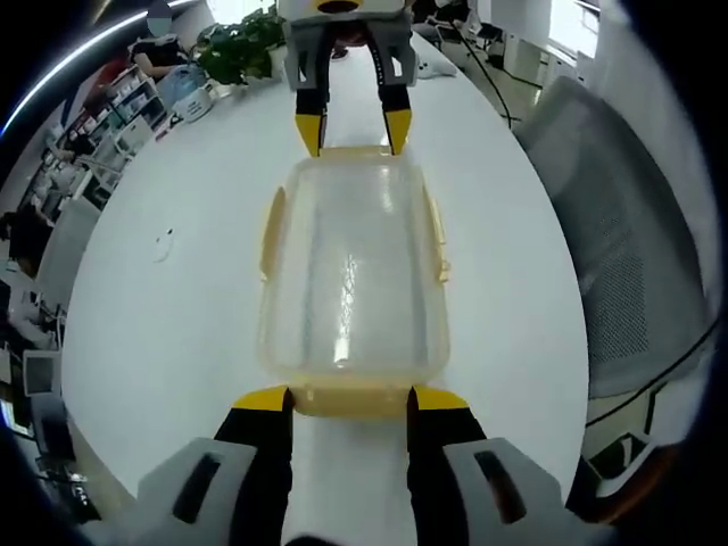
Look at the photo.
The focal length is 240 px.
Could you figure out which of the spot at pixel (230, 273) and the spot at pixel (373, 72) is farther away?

spot at pixel (373, 72)

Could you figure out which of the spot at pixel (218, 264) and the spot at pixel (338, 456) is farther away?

spot at pixel (218, 264)

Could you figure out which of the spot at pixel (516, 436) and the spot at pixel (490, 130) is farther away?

spot at pixel (490, 130)

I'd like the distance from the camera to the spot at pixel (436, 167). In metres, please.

0.285

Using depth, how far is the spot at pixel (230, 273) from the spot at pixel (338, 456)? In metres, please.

0.229

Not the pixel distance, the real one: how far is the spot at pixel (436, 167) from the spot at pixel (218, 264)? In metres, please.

0.306

